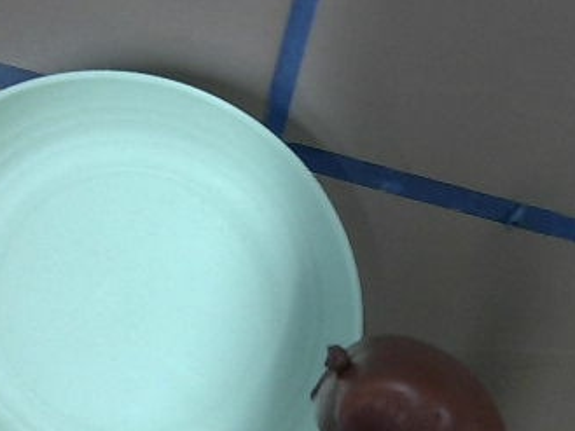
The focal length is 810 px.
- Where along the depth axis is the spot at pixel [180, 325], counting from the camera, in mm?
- The camera is 360 mm from the spot at pixel [180, 325].
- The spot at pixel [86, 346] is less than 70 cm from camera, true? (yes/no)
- yes
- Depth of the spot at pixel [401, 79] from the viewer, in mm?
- I'd say 353 mm.
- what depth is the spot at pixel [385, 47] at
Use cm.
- The depth is 35.2 cm.
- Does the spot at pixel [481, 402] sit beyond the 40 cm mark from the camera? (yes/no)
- no
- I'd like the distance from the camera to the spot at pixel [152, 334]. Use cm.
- I'd estimate 36.0 cm.
